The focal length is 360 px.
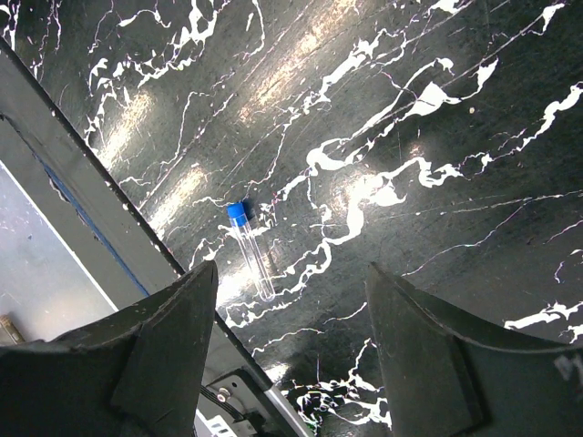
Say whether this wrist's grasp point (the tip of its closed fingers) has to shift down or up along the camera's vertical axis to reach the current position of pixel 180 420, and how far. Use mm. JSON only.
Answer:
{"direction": "down", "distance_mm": 36}

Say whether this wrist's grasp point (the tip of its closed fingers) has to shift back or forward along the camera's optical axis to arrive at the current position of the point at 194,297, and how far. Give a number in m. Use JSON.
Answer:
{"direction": "back", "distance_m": 0.036}

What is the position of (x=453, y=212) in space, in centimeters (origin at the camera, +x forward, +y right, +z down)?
(21.4, 9.5, -0.6)

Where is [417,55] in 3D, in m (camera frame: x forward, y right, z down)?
(0.193, 0.067, -0.091)

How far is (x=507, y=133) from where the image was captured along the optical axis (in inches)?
7.40

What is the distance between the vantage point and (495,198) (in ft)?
0.661

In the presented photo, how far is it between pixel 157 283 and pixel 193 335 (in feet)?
0.890

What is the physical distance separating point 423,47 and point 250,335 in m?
0.267

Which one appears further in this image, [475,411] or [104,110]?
[104,110]

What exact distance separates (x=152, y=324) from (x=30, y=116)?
382mm

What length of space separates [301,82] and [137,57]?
0.466ft

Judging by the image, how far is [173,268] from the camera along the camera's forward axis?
1.123 ft

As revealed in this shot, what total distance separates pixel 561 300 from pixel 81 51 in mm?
396

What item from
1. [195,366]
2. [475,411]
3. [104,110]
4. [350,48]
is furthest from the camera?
[104,110]

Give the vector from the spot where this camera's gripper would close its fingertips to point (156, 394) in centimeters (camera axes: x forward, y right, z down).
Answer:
(-6.7, -3.1, 2.1)

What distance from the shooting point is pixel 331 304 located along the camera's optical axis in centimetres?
27.8

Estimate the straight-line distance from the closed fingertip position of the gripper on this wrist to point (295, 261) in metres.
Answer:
0.129

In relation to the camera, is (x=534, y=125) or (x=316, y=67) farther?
(x=316, y=67)

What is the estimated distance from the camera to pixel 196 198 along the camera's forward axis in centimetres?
30.0

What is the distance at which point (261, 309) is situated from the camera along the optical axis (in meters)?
0.312

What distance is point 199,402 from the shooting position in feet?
1.300

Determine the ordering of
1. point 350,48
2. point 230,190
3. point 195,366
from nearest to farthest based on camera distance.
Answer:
point 195,366 < point 350,48 < point 230,190

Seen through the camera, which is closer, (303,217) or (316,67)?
(316,67)

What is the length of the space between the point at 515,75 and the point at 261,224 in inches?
7.34

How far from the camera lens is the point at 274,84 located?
0.235 meters

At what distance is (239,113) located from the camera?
25.4 centimetres

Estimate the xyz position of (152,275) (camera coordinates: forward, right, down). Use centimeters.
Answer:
(35.9, -14.4, 5.3)
